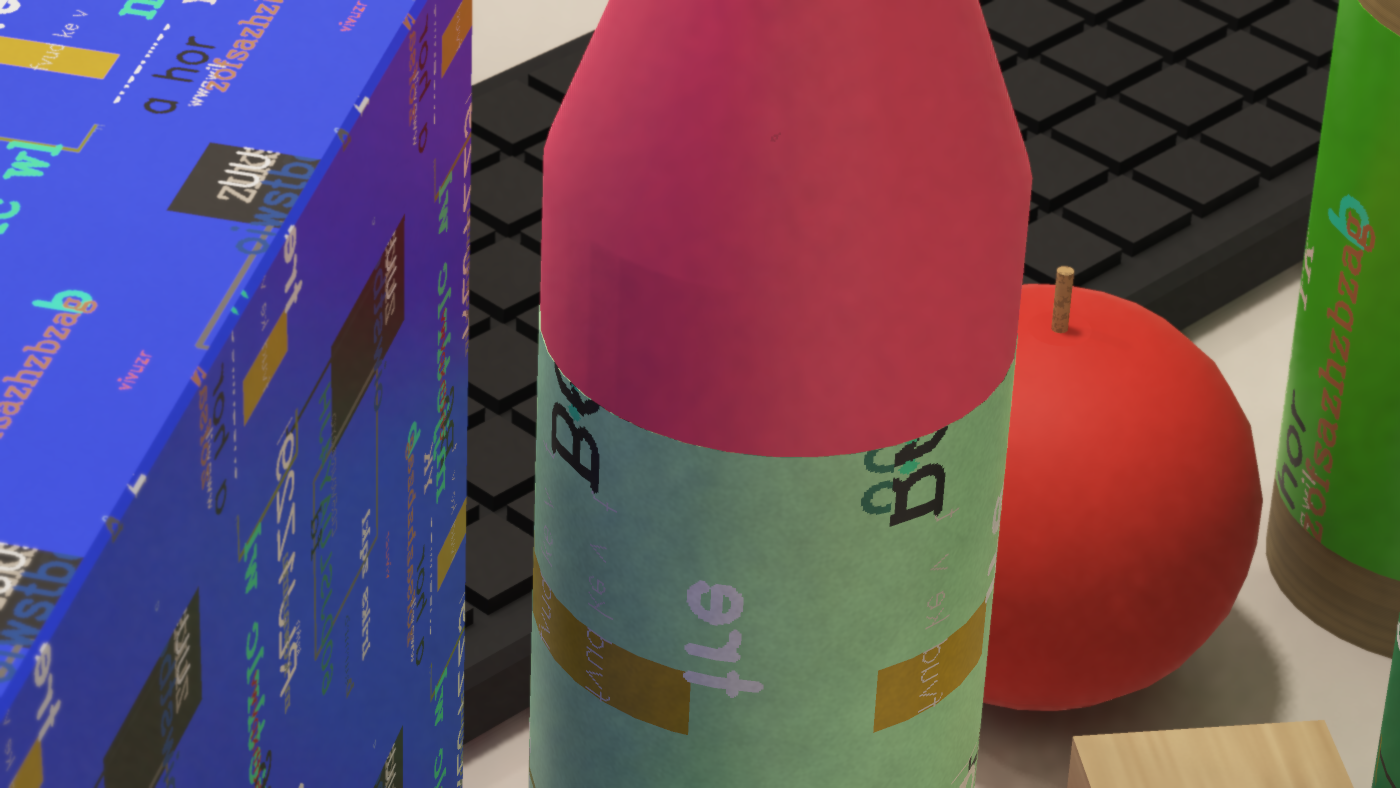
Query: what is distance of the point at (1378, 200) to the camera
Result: Approximately 65.4 cm
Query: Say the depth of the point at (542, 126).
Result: Approximately 78.3 cm
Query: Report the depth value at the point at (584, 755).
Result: Approximately 56.7 cm
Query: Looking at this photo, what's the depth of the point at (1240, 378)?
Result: Approximately 75.6 cm
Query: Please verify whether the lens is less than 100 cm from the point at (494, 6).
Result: Yes
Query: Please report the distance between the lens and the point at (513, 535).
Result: Approximately 68.0 cm
